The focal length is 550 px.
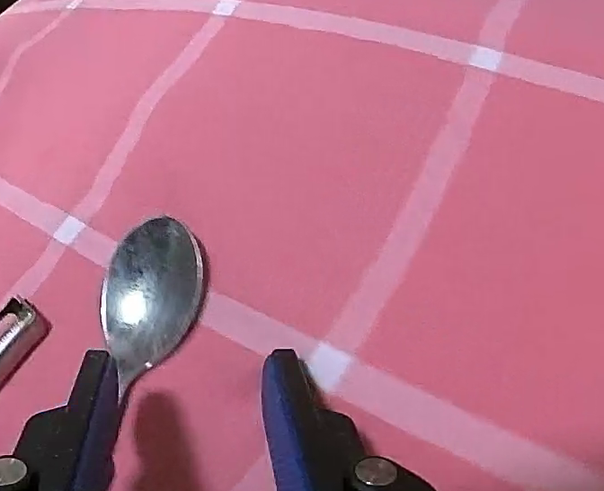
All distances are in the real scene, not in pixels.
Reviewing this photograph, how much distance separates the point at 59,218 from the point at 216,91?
0.068m

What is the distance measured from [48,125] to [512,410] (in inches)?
7.53

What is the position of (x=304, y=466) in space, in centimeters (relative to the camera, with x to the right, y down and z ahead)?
(0.2, 3.5, 8.5)

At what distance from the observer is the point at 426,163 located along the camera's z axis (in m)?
0.146

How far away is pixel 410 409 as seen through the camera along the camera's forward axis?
0.114 m

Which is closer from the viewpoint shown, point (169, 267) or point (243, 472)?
point (243, 472)

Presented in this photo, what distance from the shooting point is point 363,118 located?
15.9 centimetres

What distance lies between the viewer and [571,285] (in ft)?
0.390

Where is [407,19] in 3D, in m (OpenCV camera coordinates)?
(0.039, -0.076, 0.178)

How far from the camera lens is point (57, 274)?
15.9 centimetres

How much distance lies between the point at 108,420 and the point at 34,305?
0.240 ft

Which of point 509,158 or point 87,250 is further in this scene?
point 87,250

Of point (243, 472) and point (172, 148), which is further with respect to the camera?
point (172, 148)

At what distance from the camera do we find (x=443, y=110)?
153 mm

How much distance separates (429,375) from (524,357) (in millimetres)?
22

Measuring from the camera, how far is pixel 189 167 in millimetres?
166

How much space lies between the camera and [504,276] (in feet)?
0.408
